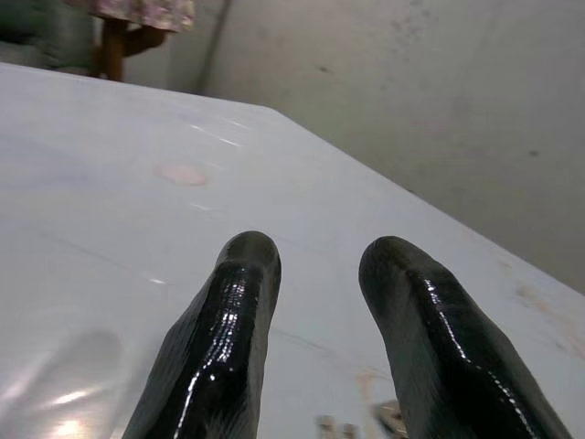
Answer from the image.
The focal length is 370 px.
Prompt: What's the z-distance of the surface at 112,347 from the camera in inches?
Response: 7.0 inches

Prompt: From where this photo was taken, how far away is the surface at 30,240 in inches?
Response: 9.1 inches

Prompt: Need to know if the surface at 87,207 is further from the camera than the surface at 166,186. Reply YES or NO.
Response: NO

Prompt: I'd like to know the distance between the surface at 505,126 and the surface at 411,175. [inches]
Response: 8.8 inches

